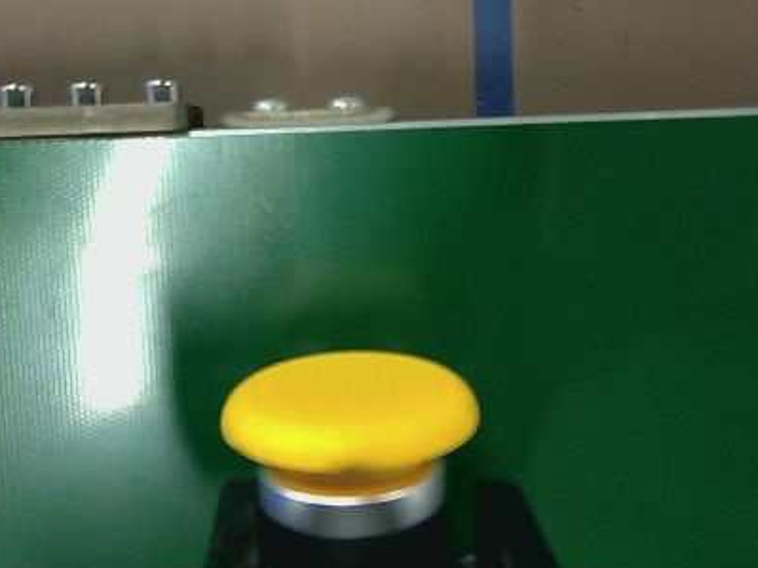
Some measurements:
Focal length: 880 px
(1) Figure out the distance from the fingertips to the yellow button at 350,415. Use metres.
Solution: roughly 0.031 metres
